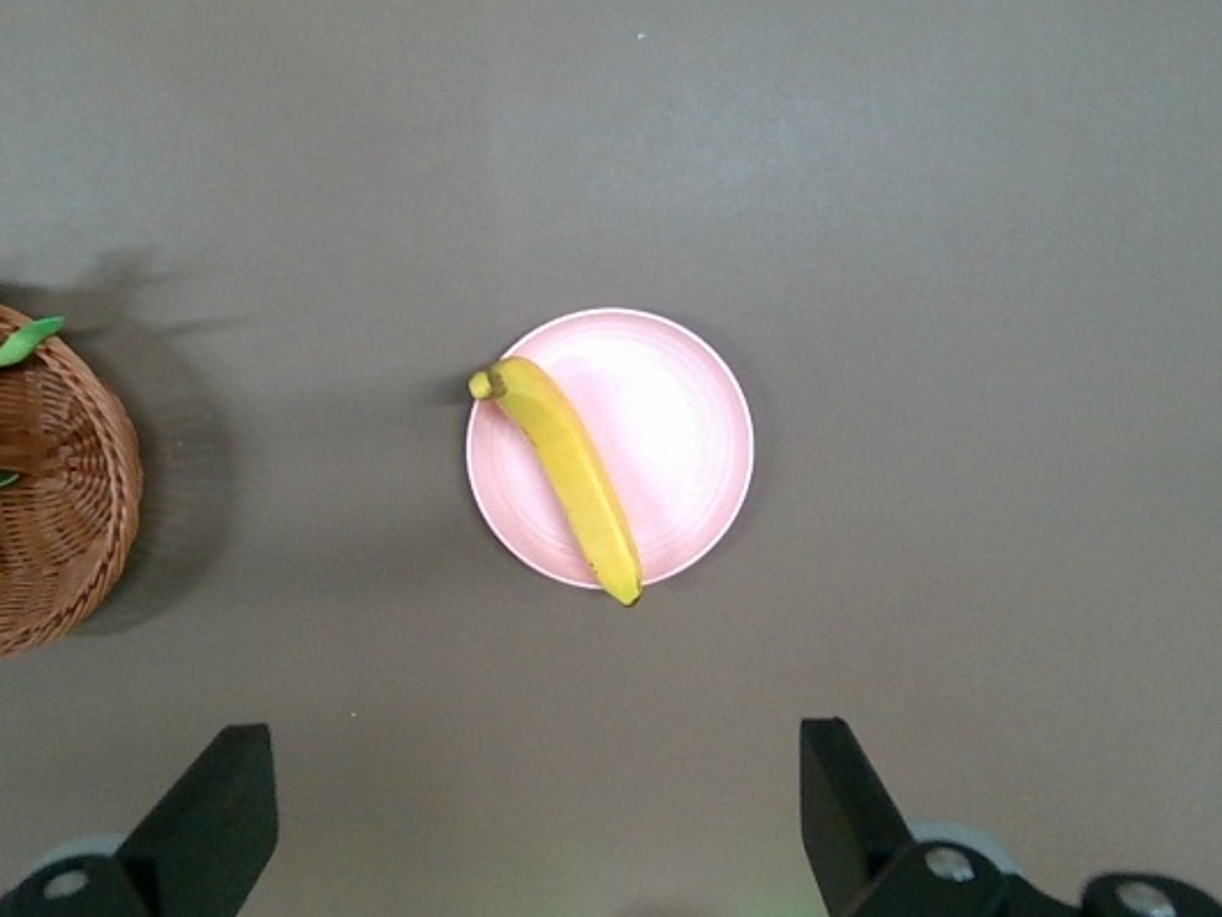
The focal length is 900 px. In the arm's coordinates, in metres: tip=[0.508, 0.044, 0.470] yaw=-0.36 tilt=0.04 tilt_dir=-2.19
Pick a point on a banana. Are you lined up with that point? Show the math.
Banana: pixel (516, 384)
Going straight down, the gripper lands at: (582, 391)
Offset right in the image ≈ -0.042 m
Offset up in the image ≈ 0.010 m
Image right, in the arm's axes = (cos(yaw), sin(yaw)) = (cos(-0.36), sin(-0.36)) = (0.936, -0.352)
Image up, in the arm's axes = (-sin(yaw), cos(yaw)) = (0.352, 0.936)
Move = offset right × image right + offset up × image up = -0.042 × (0.936, -0.352) + 0.010 × (0.352, 0.936) = (-0.036, 0.024) m
Target = tip + move = (0.508, 0.044) + (-0.036, 0.024) = (0.472, 0.068) m
Length of the move = √((-0.036)² + 0.024²) = 0.043 m
Lined up (within 0.02 m)? 0.043 ≥ 0.02, so no
